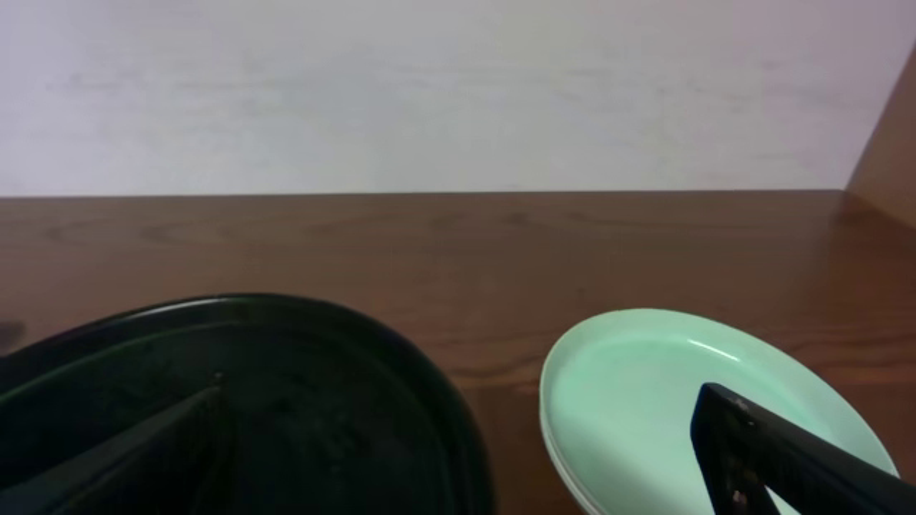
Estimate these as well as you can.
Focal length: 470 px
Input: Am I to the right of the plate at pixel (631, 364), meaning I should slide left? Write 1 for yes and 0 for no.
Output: 0
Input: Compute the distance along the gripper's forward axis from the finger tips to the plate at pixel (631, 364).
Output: Approximately 180 millimeters.
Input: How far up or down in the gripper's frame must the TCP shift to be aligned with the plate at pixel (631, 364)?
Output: Down 122 millimeters.
